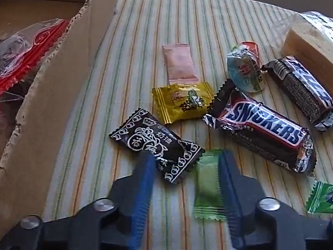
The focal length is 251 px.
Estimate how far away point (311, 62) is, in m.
0.210
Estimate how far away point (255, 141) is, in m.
0.150
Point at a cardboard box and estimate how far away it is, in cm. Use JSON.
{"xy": [60, 83], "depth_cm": 10.9}
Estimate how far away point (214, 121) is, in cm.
15.6
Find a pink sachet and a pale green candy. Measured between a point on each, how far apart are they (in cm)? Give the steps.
Pink sachet: pixel (179, 64), depth ≈ 18.9 cm
Pale green candy: pixel (209, 189), depth ≈ 12.6 cm
Difference in the image plane ≈ 7.5 cm
Depth difference = 18.9 − 12.6 = 6.3 cm
Distance = √(difference in the image plane² + depth difference²) = √(7.5² + 6.3²) = 9.8 cm
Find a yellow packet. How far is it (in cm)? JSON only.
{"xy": [182, 104], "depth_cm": 15.9}
